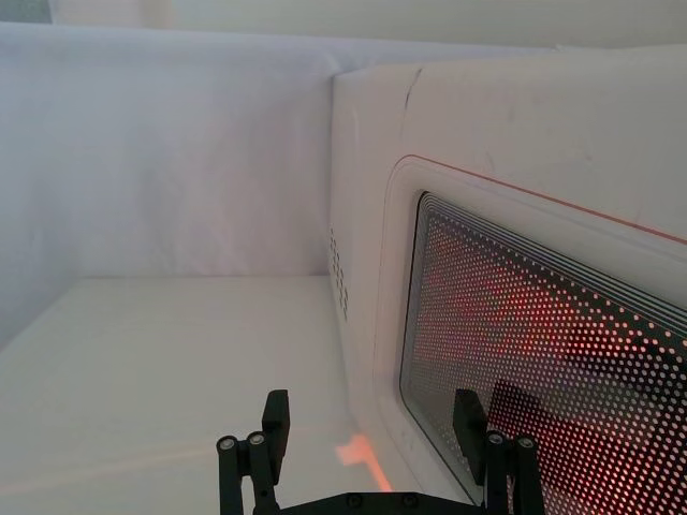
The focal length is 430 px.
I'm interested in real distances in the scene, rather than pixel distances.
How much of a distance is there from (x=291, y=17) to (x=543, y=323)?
21.51 inches

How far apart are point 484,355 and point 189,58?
446mm

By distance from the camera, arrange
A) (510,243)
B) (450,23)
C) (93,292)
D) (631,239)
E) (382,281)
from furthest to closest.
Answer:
(450,23), (93,292), (382,281), (510,243), (631,239)

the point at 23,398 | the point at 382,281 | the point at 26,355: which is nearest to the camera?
the point at 382,281

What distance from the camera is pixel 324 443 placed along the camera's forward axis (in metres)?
0.320

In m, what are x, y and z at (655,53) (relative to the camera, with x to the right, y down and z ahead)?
(0.071, -0.047, 0.097)

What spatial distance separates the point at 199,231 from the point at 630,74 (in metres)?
0.503

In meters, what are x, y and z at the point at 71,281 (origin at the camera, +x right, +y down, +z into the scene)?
(-0.351, 0.031, 0.538)

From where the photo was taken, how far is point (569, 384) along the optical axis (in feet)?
0.448

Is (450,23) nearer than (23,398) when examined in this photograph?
No

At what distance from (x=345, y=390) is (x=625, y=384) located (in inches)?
11.11

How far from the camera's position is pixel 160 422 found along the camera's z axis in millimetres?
328

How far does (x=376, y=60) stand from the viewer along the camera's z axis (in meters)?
0.485

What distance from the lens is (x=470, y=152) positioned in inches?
6.37

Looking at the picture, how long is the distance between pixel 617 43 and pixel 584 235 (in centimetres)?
69.8

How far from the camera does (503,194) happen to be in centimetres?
14.6

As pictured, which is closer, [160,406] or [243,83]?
[160,406]

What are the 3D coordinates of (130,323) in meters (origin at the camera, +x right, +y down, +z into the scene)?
(-0.228, 0.069, 0.446)

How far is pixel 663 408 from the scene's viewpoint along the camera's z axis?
4.28 inches

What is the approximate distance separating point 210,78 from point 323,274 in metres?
0.272

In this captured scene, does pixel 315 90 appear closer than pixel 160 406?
No

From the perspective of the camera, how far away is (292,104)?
1.604 feet

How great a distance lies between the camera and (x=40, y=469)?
0.932ft
